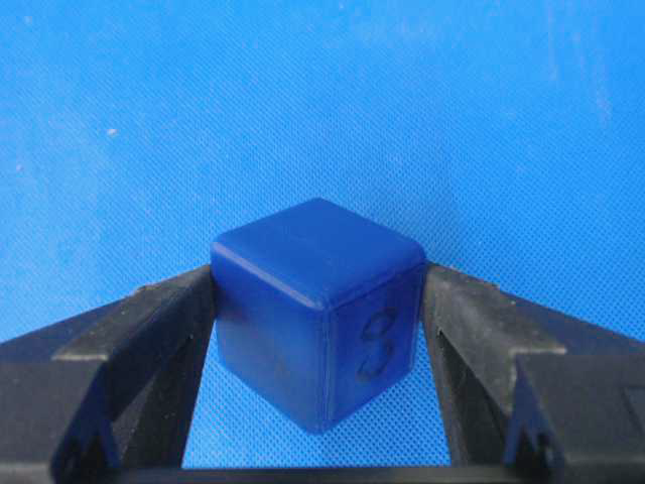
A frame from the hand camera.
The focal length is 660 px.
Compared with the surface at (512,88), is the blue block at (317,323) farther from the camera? Nope.
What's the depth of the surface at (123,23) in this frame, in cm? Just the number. 23.2
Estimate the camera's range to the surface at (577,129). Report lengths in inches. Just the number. 8.4
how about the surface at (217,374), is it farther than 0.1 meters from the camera Yep.
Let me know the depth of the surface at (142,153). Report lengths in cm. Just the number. 22.0
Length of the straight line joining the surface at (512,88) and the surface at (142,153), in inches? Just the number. 4.9
